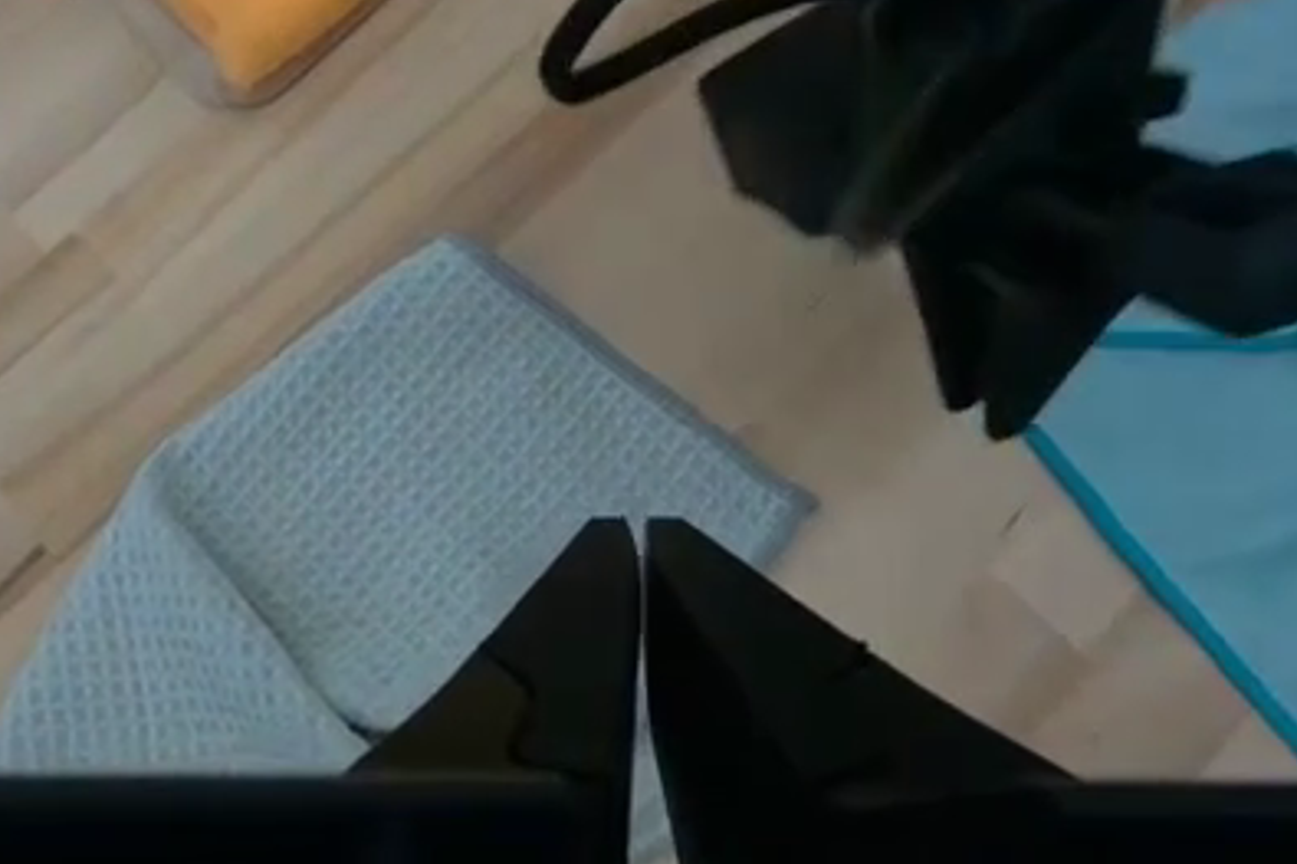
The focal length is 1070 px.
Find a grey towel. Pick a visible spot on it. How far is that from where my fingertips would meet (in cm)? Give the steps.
Where the fingertips would meet: pixel (647, 579), depth ≈ 11.0 cm
Grey towel: pixel (339, 527), depth ≈ 37.2 cm
Ahead = object depth − fingertip depth = 37.2 − 11.0 = 26.2 cm
Right of the fingertips ≈ -8.3 cm
Down from the fingertips ≈ 2.8 cm
Straight-line distance = √(ahead² + right² + down²) = √(26.2² + (-8.3)² + 2.8²) = 27.6 cm
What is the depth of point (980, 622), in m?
0.36
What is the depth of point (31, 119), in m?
0.42
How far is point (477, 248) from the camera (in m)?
0.39
